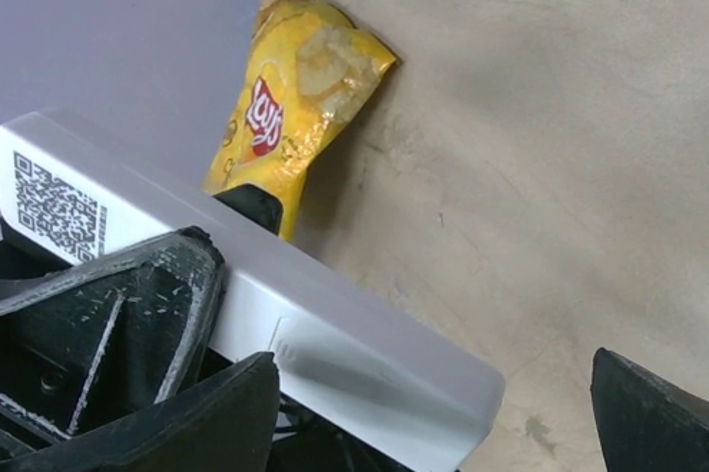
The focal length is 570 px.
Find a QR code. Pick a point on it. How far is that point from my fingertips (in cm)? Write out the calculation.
Where the fingertips would meet: at (433, 364), depth ~ 14.9 cm
QR code: at (59, 212), depth ~ 14.7 cm
Forward = object depth - fingertip depth = 14.7 - 14.9 = -0.2 cm
Right of the fingertips ~ -9.9 cm
Down from the fingertips ~ -4.0 cm
Distance = sqrt(forward**2 + right**2 + down**2) = sqrt((-0.2)**2 + (-9.9)**2 + (-4.0)**2) = 10.7 cm
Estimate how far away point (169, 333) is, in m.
0.147
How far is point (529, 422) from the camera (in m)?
0.308
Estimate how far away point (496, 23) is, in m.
0.283
